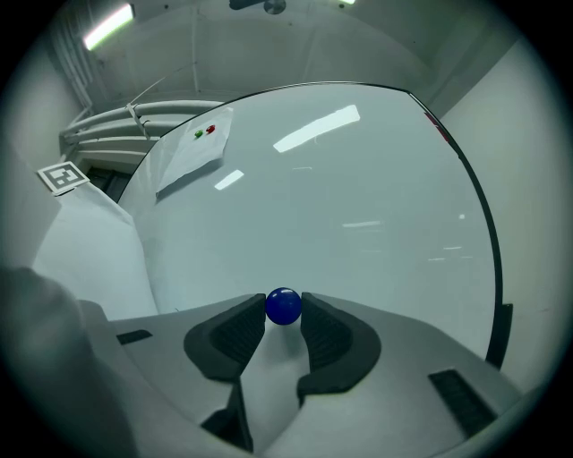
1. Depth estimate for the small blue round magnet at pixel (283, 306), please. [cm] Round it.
10 cm
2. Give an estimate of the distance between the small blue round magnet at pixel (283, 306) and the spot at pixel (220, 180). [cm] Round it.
20 cm
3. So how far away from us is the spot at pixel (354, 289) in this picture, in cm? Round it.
10 cm
